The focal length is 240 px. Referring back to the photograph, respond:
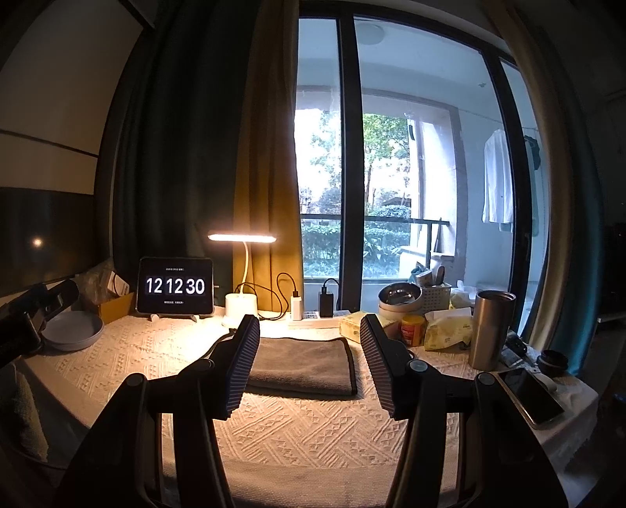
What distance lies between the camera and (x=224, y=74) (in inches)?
24.53

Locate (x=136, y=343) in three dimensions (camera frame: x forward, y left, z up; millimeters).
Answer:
(436, 411, -209)

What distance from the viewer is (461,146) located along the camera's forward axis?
191.6cm

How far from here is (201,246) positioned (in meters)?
0.708

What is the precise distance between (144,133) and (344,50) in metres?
0.847

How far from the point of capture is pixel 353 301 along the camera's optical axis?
2.704ft

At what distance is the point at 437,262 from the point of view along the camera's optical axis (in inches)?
87.89

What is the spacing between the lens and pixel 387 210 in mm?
2266

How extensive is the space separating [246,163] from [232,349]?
0.655 m

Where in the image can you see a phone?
(527, 396)

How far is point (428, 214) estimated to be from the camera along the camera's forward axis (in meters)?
2.224

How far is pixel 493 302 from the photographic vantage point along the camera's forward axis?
0.342m

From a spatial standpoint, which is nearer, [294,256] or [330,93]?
[294,256]

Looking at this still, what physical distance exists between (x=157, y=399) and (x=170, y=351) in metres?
0.486

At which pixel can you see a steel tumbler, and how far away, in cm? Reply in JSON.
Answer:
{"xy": [490, 328], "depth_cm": 34.1}

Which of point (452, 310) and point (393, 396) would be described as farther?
point (452, 310)

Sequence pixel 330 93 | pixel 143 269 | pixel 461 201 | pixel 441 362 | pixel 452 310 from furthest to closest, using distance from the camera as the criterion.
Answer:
pixel 461 201, pixel 330 93, pixel 143 269, pixel 452 310, pixel 441 362

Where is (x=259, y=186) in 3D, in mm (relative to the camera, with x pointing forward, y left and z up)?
(663, 144, 199)

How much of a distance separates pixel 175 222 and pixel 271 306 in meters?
0.414
